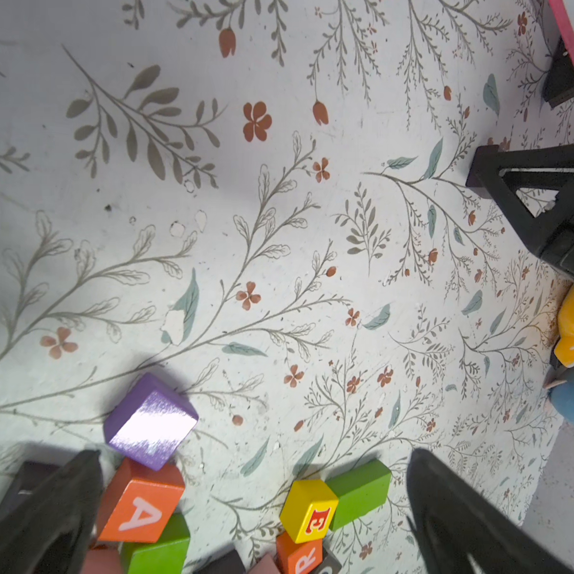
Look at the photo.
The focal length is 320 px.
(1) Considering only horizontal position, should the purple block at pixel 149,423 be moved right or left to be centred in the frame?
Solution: right
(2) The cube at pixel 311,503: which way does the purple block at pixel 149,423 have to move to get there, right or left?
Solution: right
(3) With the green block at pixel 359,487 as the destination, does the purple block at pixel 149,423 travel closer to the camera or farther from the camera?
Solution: farther
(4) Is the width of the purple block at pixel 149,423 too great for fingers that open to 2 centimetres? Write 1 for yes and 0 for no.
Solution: 1
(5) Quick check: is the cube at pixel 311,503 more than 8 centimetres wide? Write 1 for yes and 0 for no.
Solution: 0
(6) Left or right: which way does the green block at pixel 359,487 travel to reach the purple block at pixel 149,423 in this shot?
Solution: left
